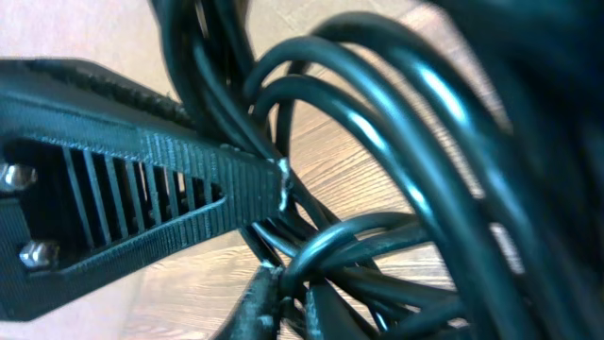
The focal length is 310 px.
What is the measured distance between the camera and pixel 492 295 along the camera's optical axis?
5.3 cm

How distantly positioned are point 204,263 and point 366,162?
0.45 metres

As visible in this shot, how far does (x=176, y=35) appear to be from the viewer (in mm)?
69

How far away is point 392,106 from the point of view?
0.181ft

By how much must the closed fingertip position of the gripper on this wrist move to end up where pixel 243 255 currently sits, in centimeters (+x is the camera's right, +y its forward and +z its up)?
(-11.0, 50.2, -13.5)

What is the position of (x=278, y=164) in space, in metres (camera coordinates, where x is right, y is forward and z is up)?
(-0.006, 0.083, 0.001)

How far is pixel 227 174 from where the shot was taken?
0.08 m

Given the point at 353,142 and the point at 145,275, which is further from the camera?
the point at 145,275

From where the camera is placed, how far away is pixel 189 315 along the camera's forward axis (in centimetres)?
64.7

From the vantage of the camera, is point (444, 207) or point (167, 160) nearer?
point (444, 207)

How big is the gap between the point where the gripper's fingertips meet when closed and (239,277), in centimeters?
52.1

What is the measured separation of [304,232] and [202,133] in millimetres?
41

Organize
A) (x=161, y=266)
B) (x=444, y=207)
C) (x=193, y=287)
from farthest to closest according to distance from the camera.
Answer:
(x=161, y=266)
(x=193, y=287)
(x=444, y=207)

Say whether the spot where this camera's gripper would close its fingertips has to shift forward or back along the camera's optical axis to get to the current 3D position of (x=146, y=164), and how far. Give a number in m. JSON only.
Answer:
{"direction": "back", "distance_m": 0.018}

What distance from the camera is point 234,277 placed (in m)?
0.59

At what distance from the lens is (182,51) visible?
71 millimetres

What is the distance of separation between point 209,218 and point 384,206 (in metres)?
0.35

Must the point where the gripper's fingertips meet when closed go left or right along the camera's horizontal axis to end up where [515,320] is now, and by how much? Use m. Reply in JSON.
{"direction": "right", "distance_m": 0.037}

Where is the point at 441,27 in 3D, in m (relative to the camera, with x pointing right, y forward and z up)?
(0.220, 0.473, 0.218)

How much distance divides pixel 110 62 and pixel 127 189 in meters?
0.83

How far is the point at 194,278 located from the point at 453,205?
73.8cm

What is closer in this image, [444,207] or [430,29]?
[444,207]

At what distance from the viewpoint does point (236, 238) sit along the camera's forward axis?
25.29 inches

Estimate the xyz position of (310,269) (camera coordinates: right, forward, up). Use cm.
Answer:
(0.3, 8.5, -2.8)

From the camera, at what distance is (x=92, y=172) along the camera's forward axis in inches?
3.04

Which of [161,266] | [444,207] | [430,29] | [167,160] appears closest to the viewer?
[444,207]
